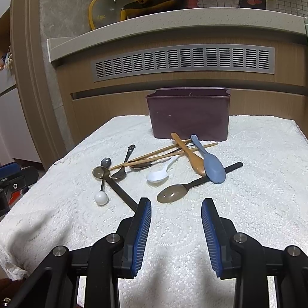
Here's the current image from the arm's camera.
- What's the camera's distance to the purple caddy @ <188, 114> (inches)? Roughly is fine.
- 15 inches
- Estimate depth: point <214, 74>. Answer in inches. Roughly is fine.
- 19 inches
- Judging from the image, how far is point <289, 177> from the purple caddy @ <188, 114> (inches)? Roughly is fine.
- 10 inches
- what is distance of point <90, 277> to the camera
Answer in inches. Roughly is fine.
- 2 inches
